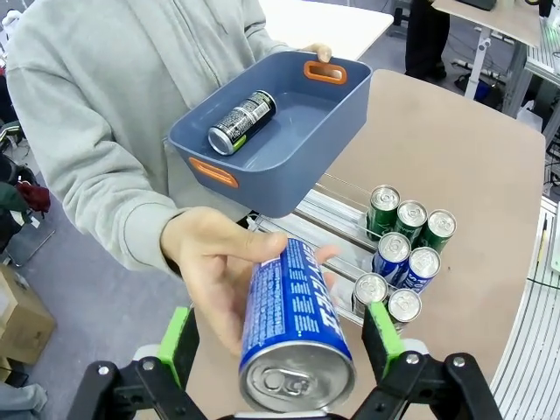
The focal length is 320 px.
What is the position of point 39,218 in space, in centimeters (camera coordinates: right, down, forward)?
(-196.3, 4.7, 203.1)

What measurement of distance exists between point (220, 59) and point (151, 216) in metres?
0.334

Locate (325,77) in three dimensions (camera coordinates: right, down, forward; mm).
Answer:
(73, -228, 496)

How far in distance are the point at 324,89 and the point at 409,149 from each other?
33.6cm

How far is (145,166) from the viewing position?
495mm

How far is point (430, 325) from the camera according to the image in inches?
20.46

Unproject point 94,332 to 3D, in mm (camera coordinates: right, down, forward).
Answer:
(-1079, 693, 1500)

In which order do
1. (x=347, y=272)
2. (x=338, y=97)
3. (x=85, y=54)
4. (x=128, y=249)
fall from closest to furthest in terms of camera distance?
(x=128, y=249)
(x=85, y=54)
(x=338, y=97)
(x=347, y=272)

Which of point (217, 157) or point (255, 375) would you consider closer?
point (255, 375)

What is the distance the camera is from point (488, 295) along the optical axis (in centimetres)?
52.4

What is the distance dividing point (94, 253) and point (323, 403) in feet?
6.852

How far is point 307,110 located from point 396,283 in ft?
1.115

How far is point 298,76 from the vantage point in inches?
20.71

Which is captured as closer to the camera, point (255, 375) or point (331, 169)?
point (255, 375)

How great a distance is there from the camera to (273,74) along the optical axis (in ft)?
1.722

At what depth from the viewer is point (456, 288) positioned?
0.545 meters

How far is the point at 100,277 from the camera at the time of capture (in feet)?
5.551

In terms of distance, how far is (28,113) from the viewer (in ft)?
1.064

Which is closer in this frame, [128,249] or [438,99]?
[128,249]

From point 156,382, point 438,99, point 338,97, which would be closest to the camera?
point 156,382

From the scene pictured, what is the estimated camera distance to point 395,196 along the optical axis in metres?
0.514

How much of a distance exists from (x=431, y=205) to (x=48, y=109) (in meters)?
0.738

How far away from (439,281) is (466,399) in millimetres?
556
